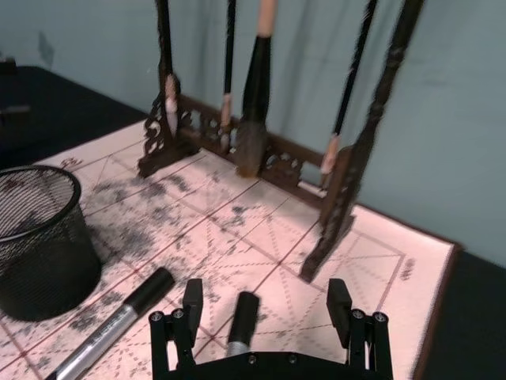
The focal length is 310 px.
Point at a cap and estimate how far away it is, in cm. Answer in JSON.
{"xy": [242, 312], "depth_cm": 26.0}
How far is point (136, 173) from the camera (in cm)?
42.8
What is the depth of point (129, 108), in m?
0.58
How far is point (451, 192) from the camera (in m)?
0.35
